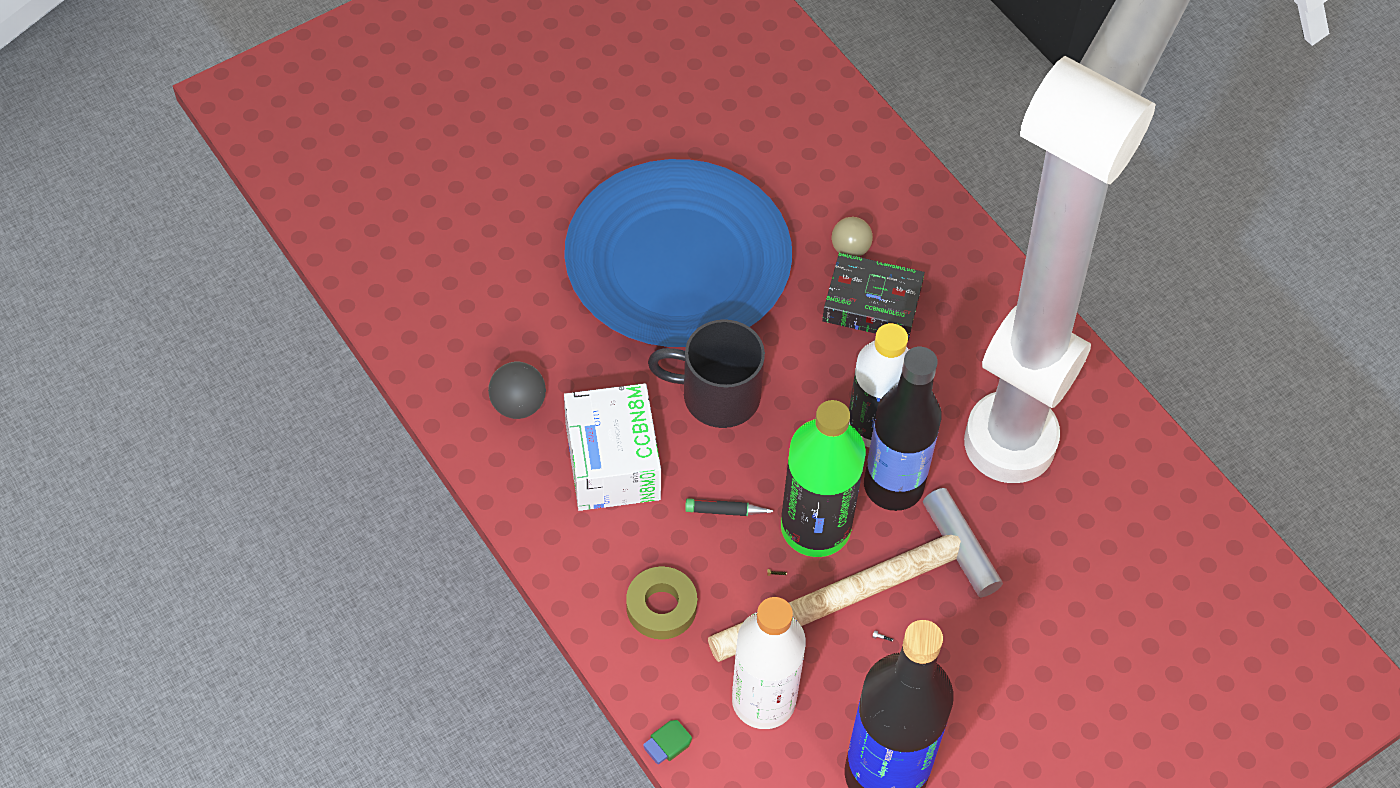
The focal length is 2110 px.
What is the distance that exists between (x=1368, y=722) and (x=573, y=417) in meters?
0.797

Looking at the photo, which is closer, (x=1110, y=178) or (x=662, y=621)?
(x=1110, y=178)

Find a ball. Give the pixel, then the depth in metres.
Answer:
(517,390), 2.054 metres

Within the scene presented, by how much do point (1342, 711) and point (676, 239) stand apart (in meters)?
0.812

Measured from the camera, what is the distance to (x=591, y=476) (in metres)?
1.996

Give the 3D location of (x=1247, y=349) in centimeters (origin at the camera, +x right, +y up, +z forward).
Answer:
(76.3, 6.2, 293.4)

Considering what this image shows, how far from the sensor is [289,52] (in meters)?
2.329

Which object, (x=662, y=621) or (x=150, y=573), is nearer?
(x=662, y=621)

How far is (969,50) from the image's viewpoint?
125.85 inches

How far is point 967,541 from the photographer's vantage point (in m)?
2.011

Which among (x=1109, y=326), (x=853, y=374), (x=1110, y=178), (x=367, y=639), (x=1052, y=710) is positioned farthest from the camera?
(x=1109, y=326)

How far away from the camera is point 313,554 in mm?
2740

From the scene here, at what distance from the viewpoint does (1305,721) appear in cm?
195.3

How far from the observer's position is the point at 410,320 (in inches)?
84.82

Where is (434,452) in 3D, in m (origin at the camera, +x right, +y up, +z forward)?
(-0.262, -0.058, 2.077)

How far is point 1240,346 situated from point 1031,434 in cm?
101.2

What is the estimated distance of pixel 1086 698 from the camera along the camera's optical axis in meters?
1.960

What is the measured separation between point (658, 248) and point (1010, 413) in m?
0.430

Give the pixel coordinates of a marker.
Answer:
[723, 507]
